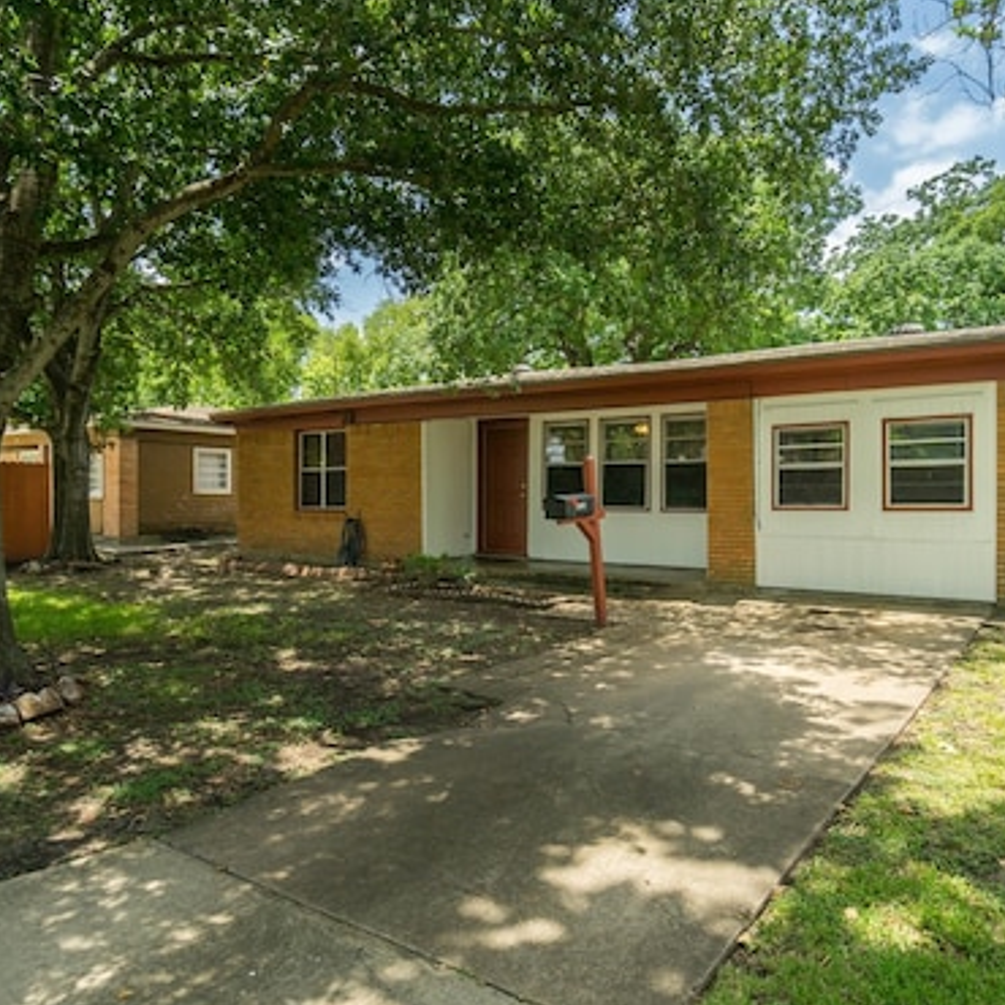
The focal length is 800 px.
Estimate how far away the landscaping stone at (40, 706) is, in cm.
524.6
